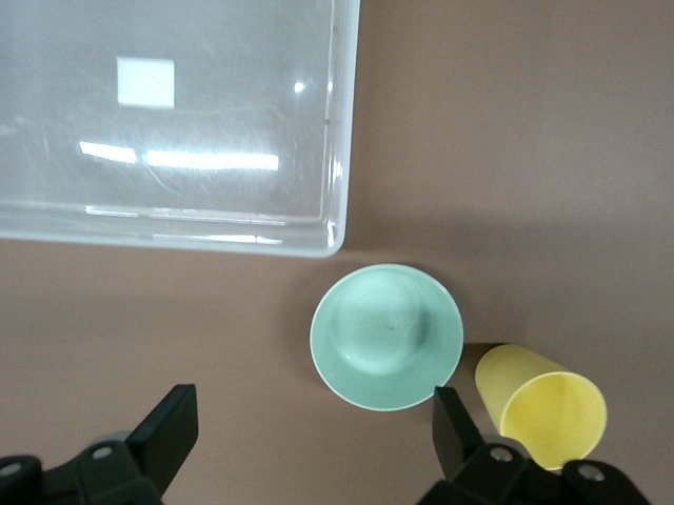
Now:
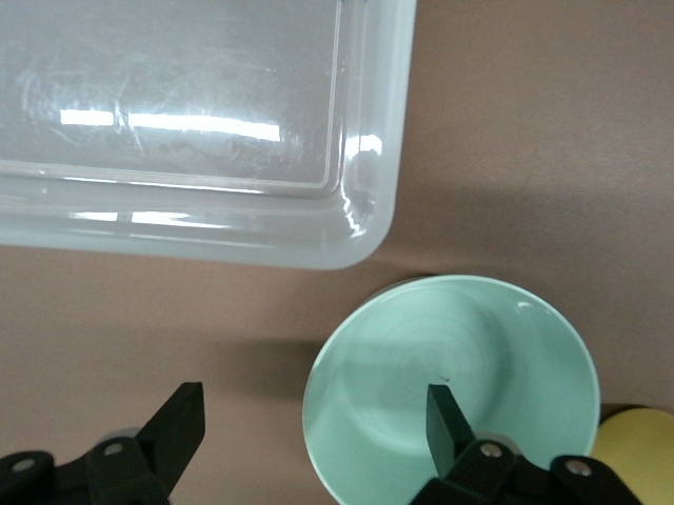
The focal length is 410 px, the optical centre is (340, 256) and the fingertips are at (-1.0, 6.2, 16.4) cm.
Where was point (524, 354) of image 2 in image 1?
[434, 313]
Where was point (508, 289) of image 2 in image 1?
[419, 274]
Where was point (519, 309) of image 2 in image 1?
[428, 287]
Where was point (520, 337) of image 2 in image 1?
[431, 303]
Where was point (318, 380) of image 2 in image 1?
[317, 326]
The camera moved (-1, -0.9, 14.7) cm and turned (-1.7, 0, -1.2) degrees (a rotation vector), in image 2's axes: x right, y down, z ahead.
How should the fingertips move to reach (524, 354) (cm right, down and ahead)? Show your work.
Same point in image 1: (434, 313)
Lens distortion: small
Corrected for the turn = (434, 313) rotated by (1.7, 0, 1.2) degrees = (433, 303)
Parallax in x = 433 - 524 = -91 px
Pixels from centre = 433 - 340 = 93 px
Depth = (focal length × move right - pixels from centre × move ahead) / parallax = (410 × (-1) - 93 × 14.7) / (-91) = (-410 - 1367.1) / (-91) = -1777.1 / (-91) = 19.5 cm
Right of the camera = (x - centre x) × depth / focal length = (524 - 340) × 19.5 / 410 = 8.8 cm
Down from the camera = (y - centre y) × depth / focal length = (354 - 256) × 19.5 / 410 = 4.7 cm
From the fingertips = (right, down, depth) - fingertips = (8.8, 4.7, 19.5) - (-1.0, 6.2, 16.4) = (9.8, -1.5, 3.1) cm
Would the fingertips close on that exact spot? no
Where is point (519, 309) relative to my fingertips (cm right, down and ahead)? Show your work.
Same point in image 1: (428, 287)
Lens distortion: small
Corrected for the turn = (428, 287) rotated by (1.7, 0, 1.2) degrees = (427, 277)
Parallax in x = 427 - 519 = -92 px
Pixels from centre = 427 - 340 = 87 px
Depth = (focal length × move right - pixels from centre × move ahead) / parallax = (410 × (-1) - 87 × 14.7) / (-92) = (-410 - 1278.9) / (-92) = -1688.9 / (-92) = 18.4 cm
Right of the camera = (x - centre x) × depth / focal length = (519 - 340) × 18.4 / 410 = 8.0 cm
Down from the camera = (y - centre y) × depth / focal length = (309 - 256) × 18.4 / 410 = 2.4 cm
From the fingertips = (right, down, depth) - fingertips = (8.0, 2.4, 18.4) - (-1.0, 6.2, 16.4) = (9.0, -3.8, 2.0) cm
Would the fingertips close on that exact spot? no
